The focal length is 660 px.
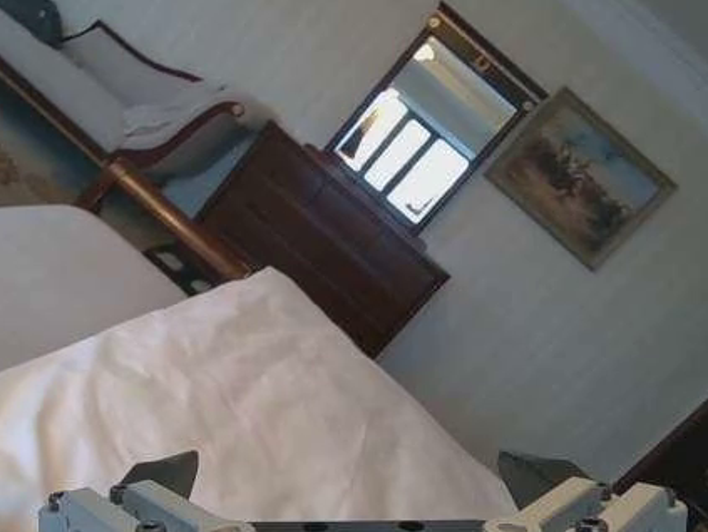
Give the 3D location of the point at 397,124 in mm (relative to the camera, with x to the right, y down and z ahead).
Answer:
(229, -755, 3642)

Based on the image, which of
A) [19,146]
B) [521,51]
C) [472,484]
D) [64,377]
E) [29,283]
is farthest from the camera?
[521,51]

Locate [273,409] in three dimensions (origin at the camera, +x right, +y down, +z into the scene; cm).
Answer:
(-13.1, 23.4, 106.0)

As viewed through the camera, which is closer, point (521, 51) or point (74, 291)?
point (74, 291)

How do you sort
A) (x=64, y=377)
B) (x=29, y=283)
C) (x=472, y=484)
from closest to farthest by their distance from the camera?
1. (x=64, y=377)
2. (x=29, y=283)
3. (x=472, y=484)

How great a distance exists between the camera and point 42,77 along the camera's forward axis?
3030 mm

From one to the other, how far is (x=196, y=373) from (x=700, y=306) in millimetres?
3418

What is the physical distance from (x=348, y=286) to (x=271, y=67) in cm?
131.6

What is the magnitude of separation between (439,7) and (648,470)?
8.918ft

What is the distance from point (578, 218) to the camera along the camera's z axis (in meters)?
3.653

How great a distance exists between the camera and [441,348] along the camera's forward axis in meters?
3.776

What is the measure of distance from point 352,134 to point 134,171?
1.972 m

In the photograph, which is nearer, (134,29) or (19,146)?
(19,146)

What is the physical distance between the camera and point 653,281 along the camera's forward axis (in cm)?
366.5

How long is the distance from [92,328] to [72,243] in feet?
1.105

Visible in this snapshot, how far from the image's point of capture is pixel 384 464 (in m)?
1.195

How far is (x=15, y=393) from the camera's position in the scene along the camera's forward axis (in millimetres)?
667

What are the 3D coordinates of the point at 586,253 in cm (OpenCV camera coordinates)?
(125.6, -6.1, 367.0)

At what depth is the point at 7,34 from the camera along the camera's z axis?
3064 mm

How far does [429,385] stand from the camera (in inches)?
149.64

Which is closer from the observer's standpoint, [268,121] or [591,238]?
[268,121]

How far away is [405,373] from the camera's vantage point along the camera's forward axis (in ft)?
12.476

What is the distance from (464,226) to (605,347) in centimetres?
102.9
